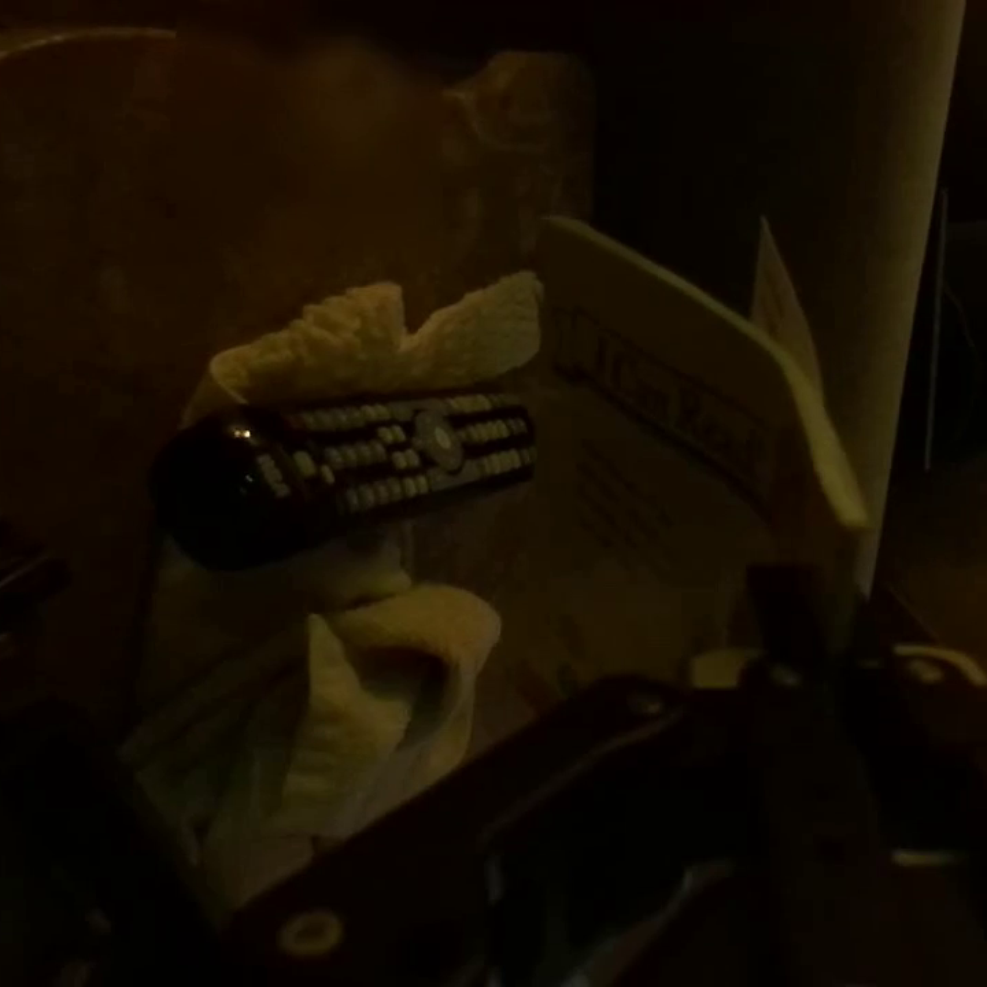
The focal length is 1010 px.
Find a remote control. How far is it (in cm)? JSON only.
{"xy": [277, 477], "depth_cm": 29.8}
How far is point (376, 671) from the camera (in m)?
0.34
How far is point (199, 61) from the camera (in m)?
0.30
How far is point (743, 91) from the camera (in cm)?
48.5
